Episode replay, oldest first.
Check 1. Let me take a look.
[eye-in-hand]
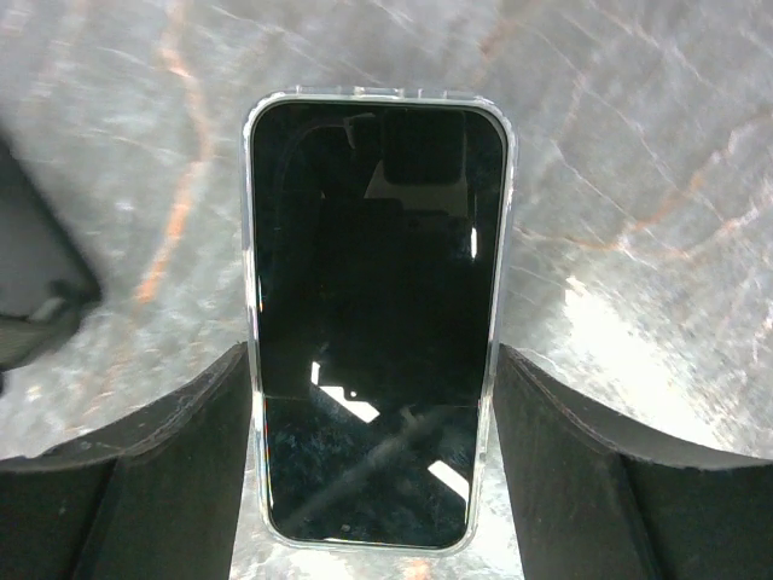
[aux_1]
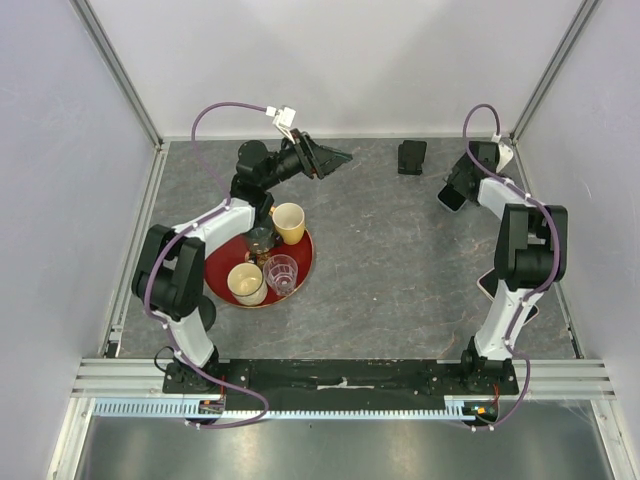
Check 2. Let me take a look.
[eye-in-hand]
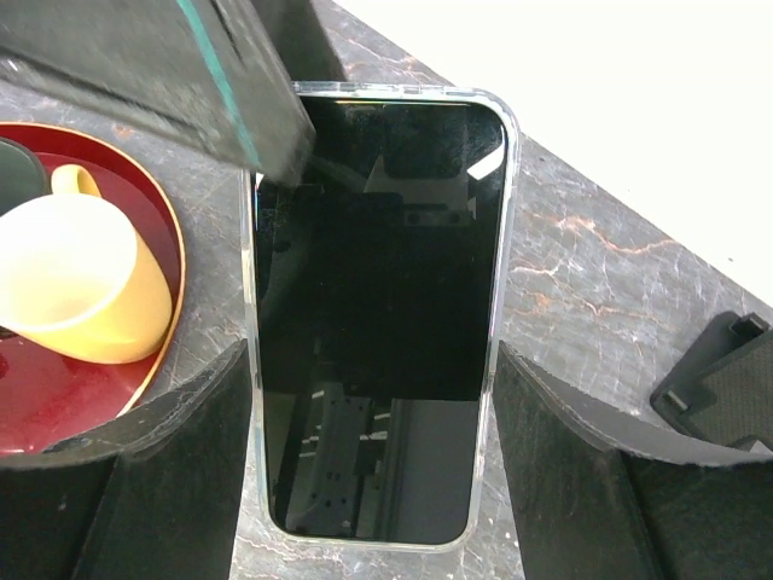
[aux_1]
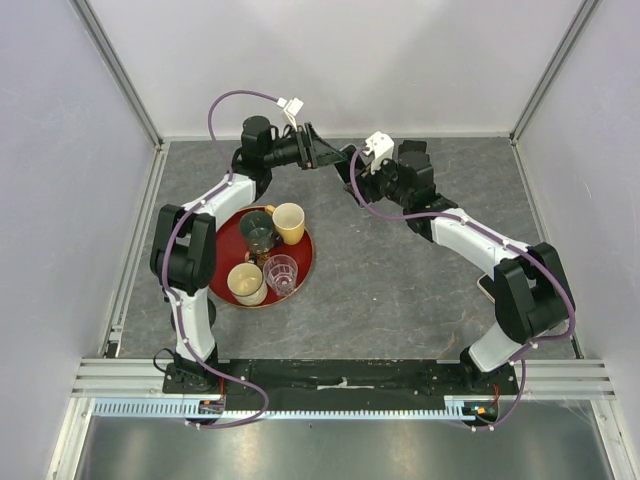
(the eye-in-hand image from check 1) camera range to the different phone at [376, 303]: 13.7 cm.
